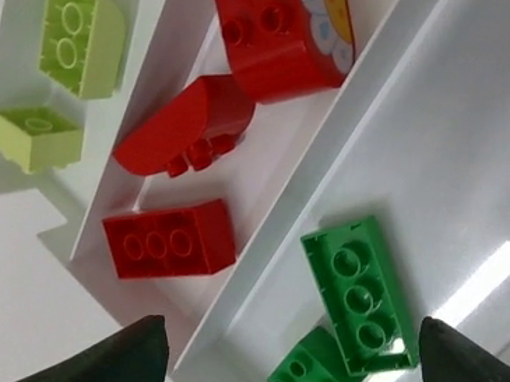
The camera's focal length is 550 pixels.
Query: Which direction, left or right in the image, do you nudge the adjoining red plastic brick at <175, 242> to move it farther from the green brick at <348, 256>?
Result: left
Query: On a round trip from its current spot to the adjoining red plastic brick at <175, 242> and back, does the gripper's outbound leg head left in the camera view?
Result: yes
